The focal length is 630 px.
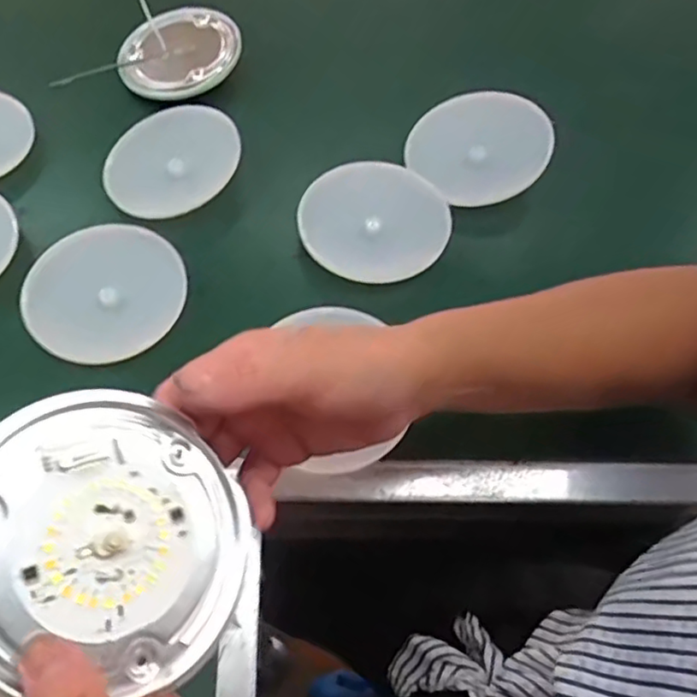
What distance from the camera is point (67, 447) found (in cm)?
22.0

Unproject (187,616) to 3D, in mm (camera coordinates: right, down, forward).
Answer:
(-60, 99, 228)

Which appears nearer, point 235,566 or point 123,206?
point 235,566

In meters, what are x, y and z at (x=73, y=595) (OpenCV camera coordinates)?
(-0.094, 0.084, 0.205)

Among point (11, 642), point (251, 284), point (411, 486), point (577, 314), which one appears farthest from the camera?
point (251, 284)

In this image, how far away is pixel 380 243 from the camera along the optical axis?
0.474m

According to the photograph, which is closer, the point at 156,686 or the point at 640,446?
the point at 156,686

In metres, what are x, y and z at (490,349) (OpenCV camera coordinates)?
(0.064, 0.000, 0.298)

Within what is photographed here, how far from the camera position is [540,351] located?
313mm

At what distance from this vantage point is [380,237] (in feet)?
1.565

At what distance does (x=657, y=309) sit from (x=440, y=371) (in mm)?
124

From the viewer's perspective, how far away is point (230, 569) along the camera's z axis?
0.242 m

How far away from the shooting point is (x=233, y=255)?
467 millimetres

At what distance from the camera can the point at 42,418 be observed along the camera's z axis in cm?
22.0

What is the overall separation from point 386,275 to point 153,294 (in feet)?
0.558

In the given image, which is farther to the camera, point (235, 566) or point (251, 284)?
point (251, 284)

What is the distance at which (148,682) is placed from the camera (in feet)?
0.695

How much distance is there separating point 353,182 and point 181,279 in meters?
0.154

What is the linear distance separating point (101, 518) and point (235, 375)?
70mm

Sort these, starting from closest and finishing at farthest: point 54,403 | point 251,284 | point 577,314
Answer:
point 54,403, point 577,314, point 251,284

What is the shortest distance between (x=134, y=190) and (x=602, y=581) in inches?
16.35

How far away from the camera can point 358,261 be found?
46.4 centimetres
